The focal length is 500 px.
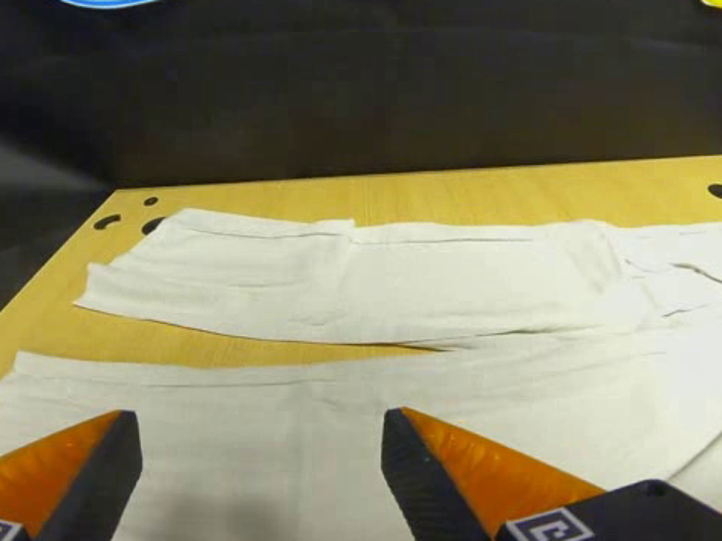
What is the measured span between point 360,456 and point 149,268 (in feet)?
1.18

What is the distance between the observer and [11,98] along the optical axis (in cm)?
53.1

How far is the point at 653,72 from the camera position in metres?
0.57

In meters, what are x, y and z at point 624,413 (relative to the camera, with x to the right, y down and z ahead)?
(0.216, 0.135, 0.339)

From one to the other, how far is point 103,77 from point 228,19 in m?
0.20

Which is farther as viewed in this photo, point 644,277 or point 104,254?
point 104,254

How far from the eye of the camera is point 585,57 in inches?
21.71

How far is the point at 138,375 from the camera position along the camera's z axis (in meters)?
0.40

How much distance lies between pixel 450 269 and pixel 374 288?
8.8 centimetres

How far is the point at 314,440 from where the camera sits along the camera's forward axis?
13.75 inches

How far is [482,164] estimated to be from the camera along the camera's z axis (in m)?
0.70

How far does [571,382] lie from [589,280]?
158 millimetres

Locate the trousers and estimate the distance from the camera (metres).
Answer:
(447, 358), 0.414 metres

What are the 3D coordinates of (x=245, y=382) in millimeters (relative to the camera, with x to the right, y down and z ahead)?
(-93, 110, 398)

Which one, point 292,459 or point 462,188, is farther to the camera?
point 462,188

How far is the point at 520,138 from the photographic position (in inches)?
25.80

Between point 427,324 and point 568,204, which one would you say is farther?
point 568,204

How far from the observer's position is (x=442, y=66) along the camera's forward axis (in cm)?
56.3
